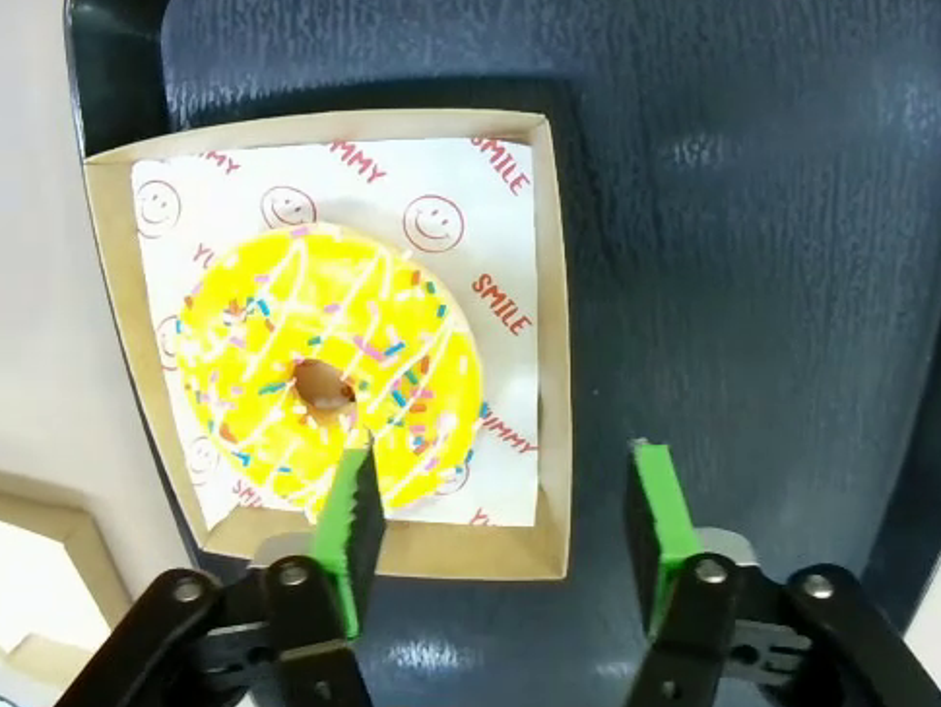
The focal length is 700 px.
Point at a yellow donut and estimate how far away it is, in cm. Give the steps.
Position in the image: (328, 371)
Edges: (221, 258), (439, 476)
Size in the image = √((439 - 221)² + (476 - 258)²) = 308 px
Actual size ≈ 8.8 cm
Distance = focal length · actual size / size in the image = 700 · 8.8 / 308 = 20.0 cm
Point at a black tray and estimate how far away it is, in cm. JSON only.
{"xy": [798, 197], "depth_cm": 19.1}
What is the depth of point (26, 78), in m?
0.203
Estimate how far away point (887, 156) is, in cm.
18.3
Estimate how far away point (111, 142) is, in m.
0.189
